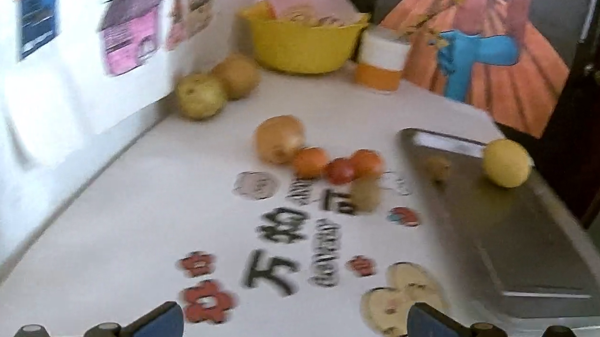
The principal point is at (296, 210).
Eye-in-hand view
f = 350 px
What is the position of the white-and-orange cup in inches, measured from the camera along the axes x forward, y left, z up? [19.7, -5.5, 10.2]
